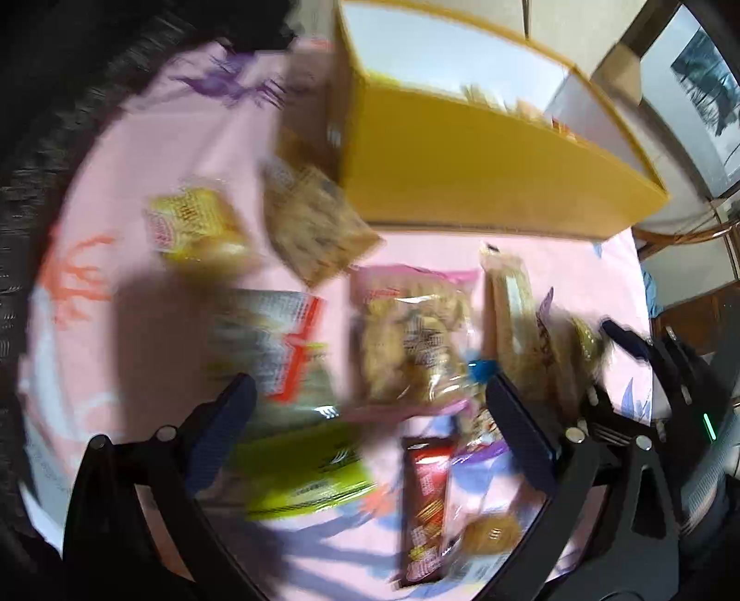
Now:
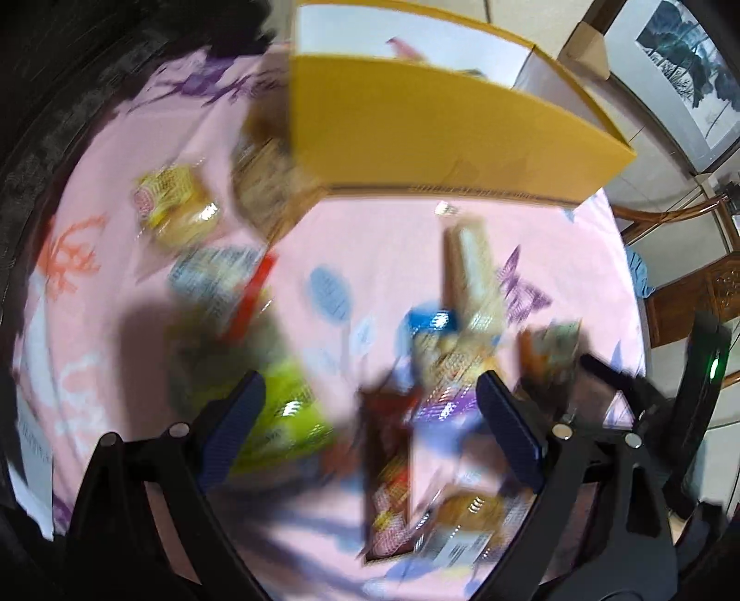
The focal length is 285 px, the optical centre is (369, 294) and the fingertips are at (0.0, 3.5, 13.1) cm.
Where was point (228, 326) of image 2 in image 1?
[277, 384]
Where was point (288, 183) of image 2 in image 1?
[334, 224]
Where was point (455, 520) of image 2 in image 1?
[477, 546]
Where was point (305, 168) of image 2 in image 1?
[354, 206]
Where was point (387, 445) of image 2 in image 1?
[427, 489]
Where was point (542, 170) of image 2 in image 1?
[579, 211]
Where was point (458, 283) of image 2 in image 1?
[502, 333]
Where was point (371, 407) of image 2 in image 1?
[414, 458]
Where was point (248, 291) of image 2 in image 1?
[297, 347]
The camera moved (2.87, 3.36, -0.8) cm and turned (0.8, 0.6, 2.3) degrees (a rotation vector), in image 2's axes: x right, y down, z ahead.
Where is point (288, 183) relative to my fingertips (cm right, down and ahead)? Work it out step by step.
Match in image 1: (334, 224)
Lens distortion: too large to triangulate
Estimated depth ≈ 16.3 cm
Right of the camera ≈ -5.0 cm
Down from the camera ≈ -7.0 cm
Offset = (right, down, depth) - fingertips = (-5.0, -7.0, 16.3) - (0.0, 3.5, 13.1) = (-5.0, -10.5, 3.2) cm
Between the fingers? no
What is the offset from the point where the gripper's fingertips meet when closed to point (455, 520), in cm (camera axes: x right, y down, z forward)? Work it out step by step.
Match in image 1: (477, 546)
Lens distortion: too large to triangulate
Estimated depth ≈ 12.9 cm
Right of the camera ≈ 5.4 cm
Down from the camera ≈ 14.0 cm
Offset = (right, down, depth) - fingertips = (5.4, 14.0, 12.9) - (0.0, 3.5, 13.1) = (5.4, 10.5, -0.2) cm
Between the fingers? no
